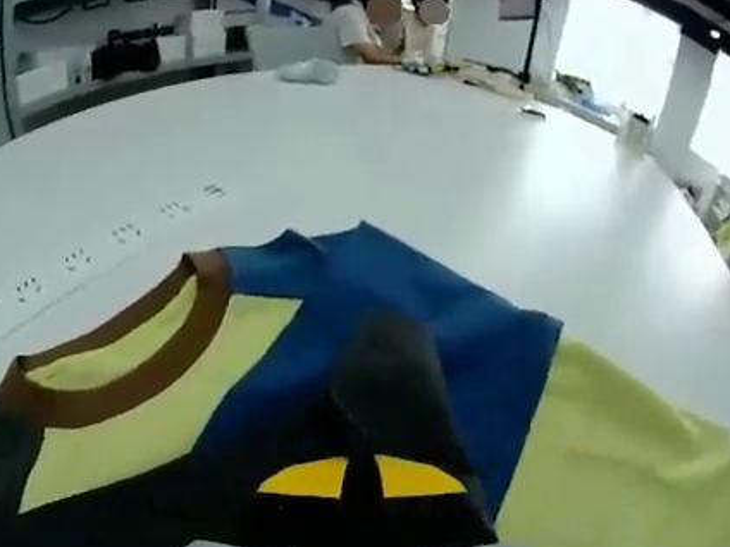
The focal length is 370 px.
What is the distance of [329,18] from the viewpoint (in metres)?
1.38

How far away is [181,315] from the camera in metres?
0.16

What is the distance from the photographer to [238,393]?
13.6cm

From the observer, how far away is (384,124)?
50.5 centimetres

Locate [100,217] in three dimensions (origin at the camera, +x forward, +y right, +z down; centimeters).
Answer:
(23.1, -20.7, -4.8)

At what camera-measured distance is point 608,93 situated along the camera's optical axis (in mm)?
3758

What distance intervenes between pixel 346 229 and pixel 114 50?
1.85m

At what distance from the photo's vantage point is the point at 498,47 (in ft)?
12.35

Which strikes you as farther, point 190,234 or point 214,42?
point 214,42

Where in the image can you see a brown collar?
[131, 350]

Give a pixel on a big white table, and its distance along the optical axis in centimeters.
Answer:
[364, 160], 36.7 centimeters

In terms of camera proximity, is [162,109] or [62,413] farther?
[162,109]

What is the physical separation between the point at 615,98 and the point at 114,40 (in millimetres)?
5534

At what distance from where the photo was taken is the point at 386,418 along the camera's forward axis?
0.426 ft

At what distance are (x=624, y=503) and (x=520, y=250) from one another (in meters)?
0.20

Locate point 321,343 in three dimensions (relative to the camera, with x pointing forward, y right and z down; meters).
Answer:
(0.164, -0.020, 0.032)

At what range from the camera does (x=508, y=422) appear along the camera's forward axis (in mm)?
142

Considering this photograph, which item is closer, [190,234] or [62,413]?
[62,413]

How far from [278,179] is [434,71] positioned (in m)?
1.24

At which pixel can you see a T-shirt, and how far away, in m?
(286, 370), 0.149 m
